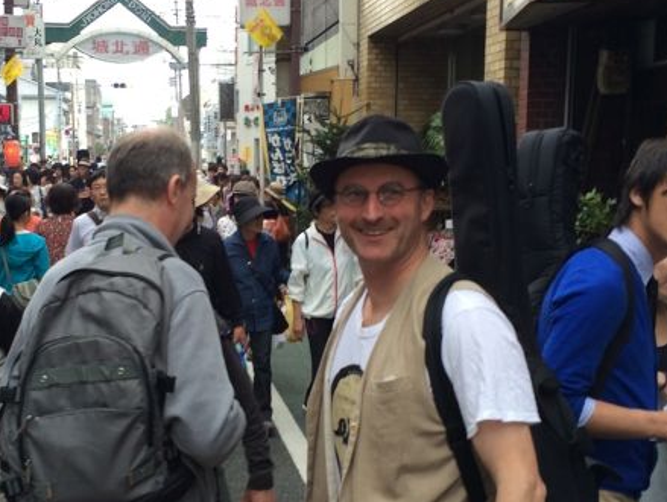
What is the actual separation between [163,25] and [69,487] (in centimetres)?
2296

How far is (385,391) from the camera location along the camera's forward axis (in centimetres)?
208

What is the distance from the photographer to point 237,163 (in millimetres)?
42186

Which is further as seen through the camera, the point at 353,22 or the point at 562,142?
the point at 353,22

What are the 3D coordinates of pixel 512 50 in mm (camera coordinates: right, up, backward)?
(1703, 1901, -10153)

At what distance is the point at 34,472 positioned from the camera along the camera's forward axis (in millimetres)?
2300

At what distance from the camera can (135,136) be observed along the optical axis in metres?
2.75

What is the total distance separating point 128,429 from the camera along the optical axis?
2280 millimetres

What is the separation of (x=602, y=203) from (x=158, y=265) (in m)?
5.96

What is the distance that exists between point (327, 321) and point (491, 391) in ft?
18.5

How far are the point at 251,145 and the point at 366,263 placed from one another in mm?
38963

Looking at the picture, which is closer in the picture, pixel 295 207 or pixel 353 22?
pixel 295 207

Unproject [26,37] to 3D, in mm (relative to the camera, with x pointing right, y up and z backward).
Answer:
(-9098, 6324, -30521)

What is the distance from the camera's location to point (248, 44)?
41.4 m

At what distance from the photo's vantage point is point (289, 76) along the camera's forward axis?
2759cm

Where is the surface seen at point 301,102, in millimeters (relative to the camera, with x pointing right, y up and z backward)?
(-585, 2656, -18791)

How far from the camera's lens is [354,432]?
7.12 ft

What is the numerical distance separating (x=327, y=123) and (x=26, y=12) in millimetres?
23963

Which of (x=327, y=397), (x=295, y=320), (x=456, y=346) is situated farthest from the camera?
(x=295, y=320)

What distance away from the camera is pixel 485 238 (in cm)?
217

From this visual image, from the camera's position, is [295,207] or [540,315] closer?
[540,315]

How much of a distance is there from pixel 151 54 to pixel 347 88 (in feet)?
33.7

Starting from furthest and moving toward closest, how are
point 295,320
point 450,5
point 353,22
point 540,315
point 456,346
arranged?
point 353,22, point 450,5, point 295,320, point 540,315, point 456,346
